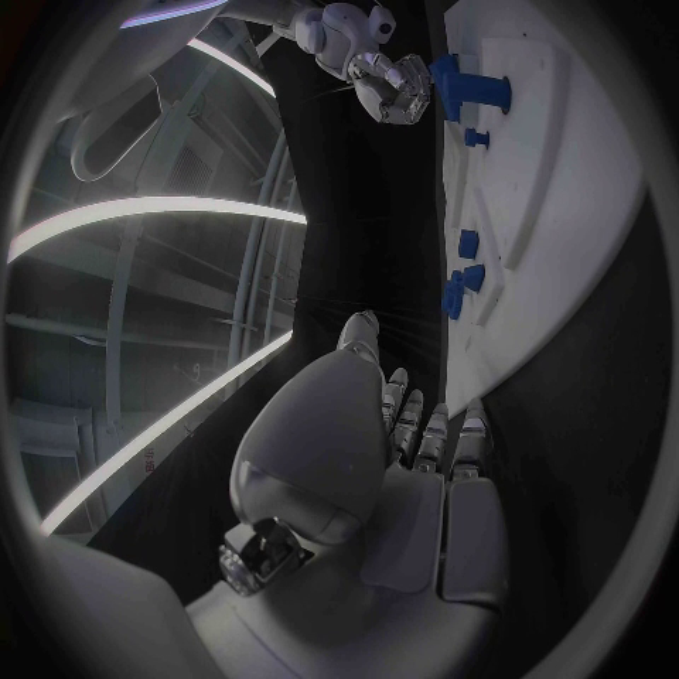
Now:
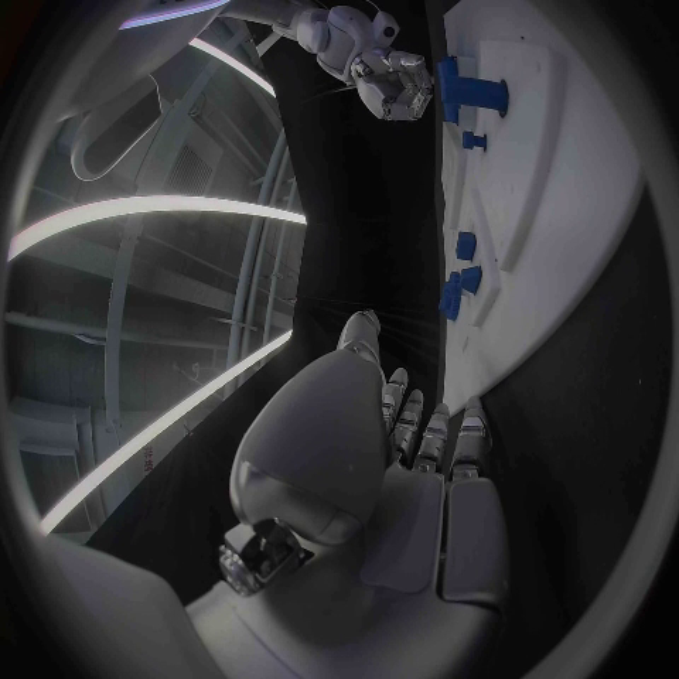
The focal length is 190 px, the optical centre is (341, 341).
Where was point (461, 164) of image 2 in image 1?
[463, 162]
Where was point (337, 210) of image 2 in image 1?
[337, 209]
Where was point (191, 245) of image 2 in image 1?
[192, 246]
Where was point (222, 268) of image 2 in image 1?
[223, 268]
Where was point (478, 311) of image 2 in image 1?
[481, 310]
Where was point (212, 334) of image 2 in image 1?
[213, 335]
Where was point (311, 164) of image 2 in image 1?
[312, 164]
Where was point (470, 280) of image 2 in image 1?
[472, 279]
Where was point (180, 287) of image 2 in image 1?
[180, 288]
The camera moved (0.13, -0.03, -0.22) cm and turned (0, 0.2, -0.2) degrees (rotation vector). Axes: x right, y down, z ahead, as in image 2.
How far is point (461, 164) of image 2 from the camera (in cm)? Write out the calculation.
Match in image 1: (463, 162)
Lens distortion: too large to triangulate
Depth by eye ≈ 18.4 cm
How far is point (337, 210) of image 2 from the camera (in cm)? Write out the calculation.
Match in image 1: (337, 209)
Lens distortion: too large to triangulate
Depth by eye ≈ 160.0 cm
